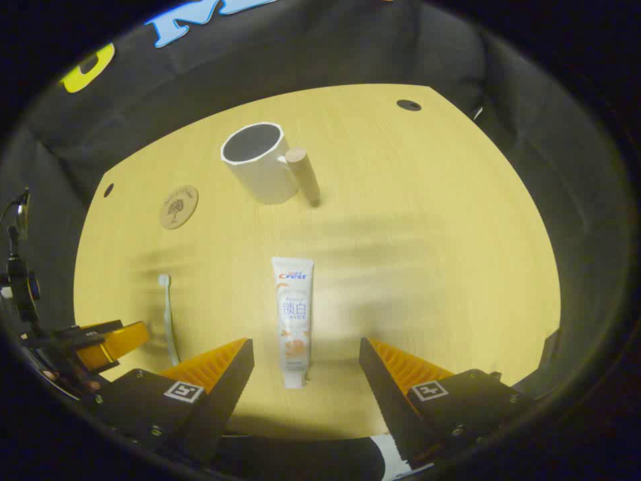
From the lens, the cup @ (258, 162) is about 0.21 meters away.
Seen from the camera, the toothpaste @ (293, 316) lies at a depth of 0.21 meters.
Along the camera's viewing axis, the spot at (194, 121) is 0.46 meters out.
